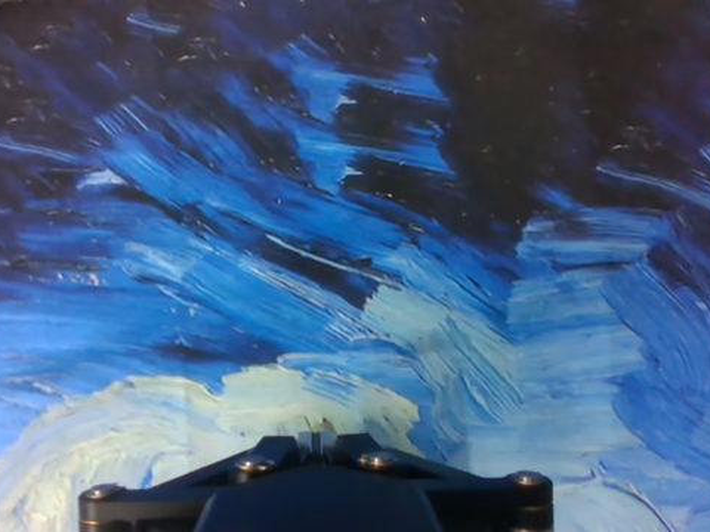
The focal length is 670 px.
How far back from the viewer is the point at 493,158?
1.006ft

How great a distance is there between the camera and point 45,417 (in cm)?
28.8

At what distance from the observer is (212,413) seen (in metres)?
0.293

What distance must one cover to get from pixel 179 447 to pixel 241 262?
8.5cm

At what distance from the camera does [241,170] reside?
0.989 ft

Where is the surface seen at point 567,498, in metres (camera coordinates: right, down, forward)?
(0.092, 0.101, 0.296)

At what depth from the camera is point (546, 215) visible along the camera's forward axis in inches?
12.03

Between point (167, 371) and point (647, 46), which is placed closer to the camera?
point (167, 371)

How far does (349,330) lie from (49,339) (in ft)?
0.436

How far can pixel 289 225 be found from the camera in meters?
0.300

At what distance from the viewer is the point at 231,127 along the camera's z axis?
0.991ft

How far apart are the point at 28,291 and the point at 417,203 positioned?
178 millimetres

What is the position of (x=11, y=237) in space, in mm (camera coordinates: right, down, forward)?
(-154, -13, 294)

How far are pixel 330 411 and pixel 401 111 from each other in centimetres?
13.9

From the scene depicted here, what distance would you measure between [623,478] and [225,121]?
0.236 meters

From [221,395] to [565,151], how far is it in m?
0.190

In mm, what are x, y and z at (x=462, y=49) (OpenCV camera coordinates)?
(49, -100, 310)

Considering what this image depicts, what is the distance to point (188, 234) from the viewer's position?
298 millimetres

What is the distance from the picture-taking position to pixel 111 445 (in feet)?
0.951
